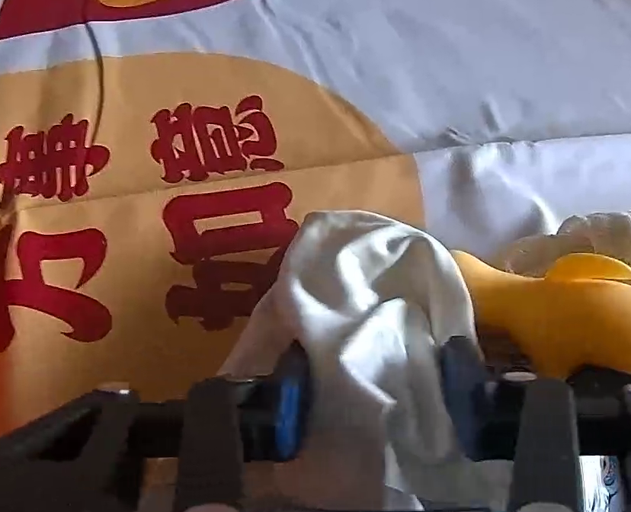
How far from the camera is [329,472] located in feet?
0.408

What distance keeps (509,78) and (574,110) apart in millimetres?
43

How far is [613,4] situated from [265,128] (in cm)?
33.7

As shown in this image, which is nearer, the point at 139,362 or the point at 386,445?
the point at 386,445

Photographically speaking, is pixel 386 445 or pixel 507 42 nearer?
pixel 386 445

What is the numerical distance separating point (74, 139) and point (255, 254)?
0.107 m

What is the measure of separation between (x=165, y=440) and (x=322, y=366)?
50mm

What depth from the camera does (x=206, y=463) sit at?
2.85 inches

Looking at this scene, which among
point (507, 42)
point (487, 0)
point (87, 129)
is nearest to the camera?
point (87, 129)

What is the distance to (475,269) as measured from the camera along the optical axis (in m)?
0.176

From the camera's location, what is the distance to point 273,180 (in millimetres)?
235

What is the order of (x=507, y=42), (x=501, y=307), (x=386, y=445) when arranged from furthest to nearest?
1. (x=507, y=42)
2. (x=501, y=307)
3. (x=386, y=445)

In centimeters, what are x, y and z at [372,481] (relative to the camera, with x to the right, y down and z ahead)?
(1.2, 5.2, 12.3)

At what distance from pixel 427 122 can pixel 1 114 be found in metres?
0.216

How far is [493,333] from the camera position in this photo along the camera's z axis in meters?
0.168

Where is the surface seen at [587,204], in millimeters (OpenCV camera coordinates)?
(128, -23, 247)

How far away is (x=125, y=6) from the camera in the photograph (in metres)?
0.314

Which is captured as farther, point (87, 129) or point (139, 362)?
point (87, 129)

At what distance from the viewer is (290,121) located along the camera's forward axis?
0.264 meters

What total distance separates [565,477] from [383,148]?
210 mm

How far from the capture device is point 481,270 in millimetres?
176

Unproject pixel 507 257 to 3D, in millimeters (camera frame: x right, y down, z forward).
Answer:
(72, 1, 206)

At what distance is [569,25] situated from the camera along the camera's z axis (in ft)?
1.177
